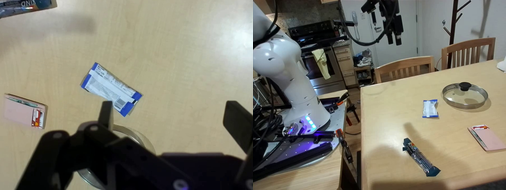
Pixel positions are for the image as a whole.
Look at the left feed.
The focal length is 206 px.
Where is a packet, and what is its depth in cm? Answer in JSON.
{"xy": [110, 88], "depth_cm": 49.4}
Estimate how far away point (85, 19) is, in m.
0.466
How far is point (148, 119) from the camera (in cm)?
53.5
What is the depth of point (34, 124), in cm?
56.6
